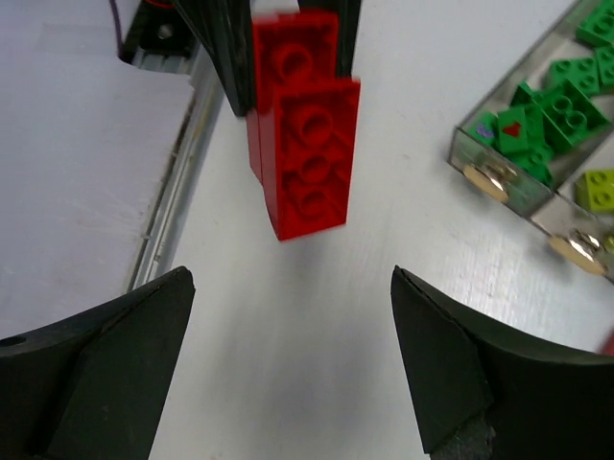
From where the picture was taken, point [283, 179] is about 14 centimeters away.
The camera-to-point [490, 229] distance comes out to 31 centimeters.
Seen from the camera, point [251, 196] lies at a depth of 37 centimeters.
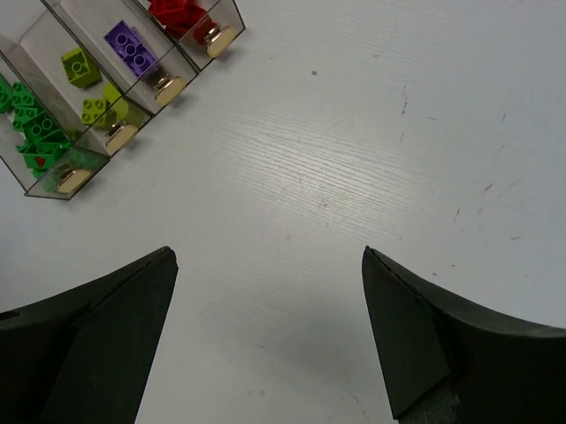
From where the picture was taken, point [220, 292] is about 41 centimeters away.
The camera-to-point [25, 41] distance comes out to 47 centimeters.
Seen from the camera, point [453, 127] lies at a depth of 38 centimeters.
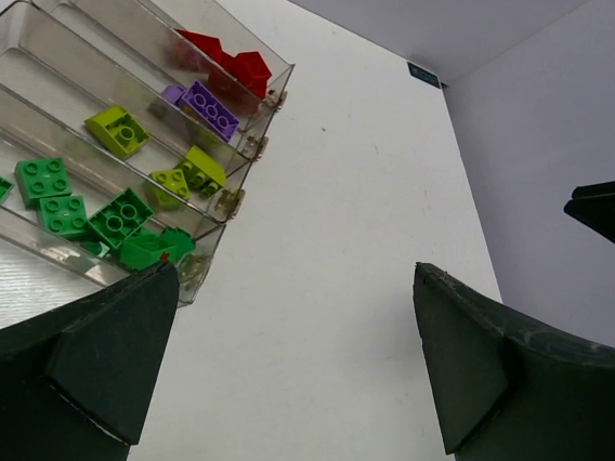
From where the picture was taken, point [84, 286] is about 35 centimeters away.
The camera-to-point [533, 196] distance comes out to 81 centimeters.
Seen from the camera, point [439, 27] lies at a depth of 77 centimeters.
